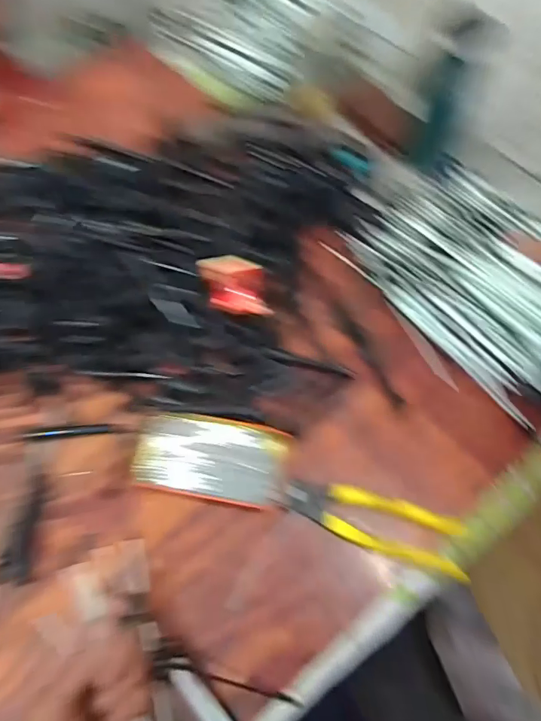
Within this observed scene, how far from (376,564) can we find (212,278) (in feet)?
1.089

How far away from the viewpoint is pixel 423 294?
51.0 centimetres

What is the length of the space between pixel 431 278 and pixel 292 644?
391 mm

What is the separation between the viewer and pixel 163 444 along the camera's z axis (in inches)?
17.60

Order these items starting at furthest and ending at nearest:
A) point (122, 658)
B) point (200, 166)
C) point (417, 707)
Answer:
point (417, 707) → point (200, 166) → point (122, 658)

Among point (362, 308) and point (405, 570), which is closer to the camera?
point (405, 570)

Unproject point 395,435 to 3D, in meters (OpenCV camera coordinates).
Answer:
(0.126, 0.076, 0.455)

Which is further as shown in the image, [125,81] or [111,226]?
[125,81]

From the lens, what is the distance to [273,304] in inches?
20.28

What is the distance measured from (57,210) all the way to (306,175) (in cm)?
32.8

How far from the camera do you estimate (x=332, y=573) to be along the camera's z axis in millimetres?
406

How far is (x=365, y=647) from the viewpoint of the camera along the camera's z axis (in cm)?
39.2

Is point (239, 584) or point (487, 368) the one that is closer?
point (239, 584)

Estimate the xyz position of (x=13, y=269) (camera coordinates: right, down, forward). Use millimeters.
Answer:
(-303, -108, 532)

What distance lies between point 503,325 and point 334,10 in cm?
56.9

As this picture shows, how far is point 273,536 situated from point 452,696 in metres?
0.866

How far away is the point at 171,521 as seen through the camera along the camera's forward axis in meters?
0.420

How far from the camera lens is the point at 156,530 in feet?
1.368

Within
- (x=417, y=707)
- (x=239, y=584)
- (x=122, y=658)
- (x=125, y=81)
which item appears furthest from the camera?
(x=417, y=707)

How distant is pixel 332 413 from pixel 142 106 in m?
0.590

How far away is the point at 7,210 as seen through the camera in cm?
58.1

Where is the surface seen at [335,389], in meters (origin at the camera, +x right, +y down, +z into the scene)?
(0.069, 0.030, 0.474)

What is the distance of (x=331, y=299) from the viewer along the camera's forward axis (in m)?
0.535
